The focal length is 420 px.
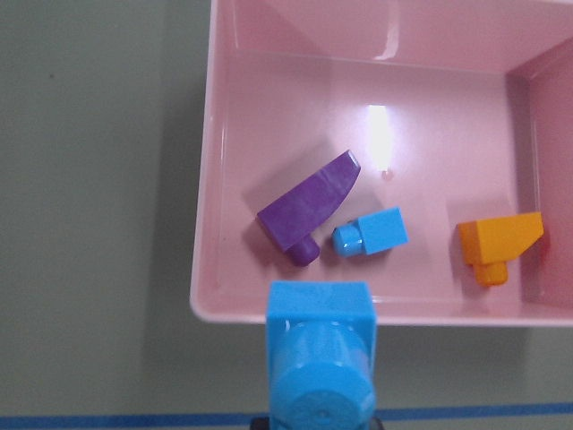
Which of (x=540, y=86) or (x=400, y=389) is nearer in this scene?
(x=400, y=389)

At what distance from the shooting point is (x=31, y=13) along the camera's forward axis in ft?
1.217

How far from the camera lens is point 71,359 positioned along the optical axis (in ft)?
1.100

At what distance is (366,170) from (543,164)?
0.566 feet

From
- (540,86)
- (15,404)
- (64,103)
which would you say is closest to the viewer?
(15,404)

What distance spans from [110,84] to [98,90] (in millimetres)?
12

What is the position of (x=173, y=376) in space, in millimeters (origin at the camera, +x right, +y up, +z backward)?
(-93, -131, -342)

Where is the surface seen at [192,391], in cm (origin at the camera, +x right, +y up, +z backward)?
(-7.7, -14.3, -34.2)

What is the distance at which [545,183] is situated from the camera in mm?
394

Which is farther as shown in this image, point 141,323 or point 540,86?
point 540,86

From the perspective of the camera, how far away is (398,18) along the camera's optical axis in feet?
1.111

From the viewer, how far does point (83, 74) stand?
0.369 metres

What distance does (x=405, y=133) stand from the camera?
395 millimetres

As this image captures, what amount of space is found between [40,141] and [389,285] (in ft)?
1.080

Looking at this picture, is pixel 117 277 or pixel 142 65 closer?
pixel 117 277

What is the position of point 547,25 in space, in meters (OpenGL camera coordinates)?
(0.216, 0.159, -0.342)

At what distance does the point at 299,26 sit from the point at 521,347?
0.349 meters

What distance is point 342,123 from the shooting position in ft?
1.277

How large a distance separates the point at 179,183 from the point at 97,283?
0.108 m

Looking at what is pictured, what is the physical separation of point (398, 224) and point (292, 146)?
11.8 centimetres

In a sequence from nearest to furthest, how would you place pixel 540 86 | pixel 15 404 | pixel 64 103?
1. pixel 15 404
2. pixel 64 103
3. pixel 540 86

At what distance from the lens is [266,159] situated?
1.236 ft

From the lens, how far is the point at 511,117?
411 millimetres
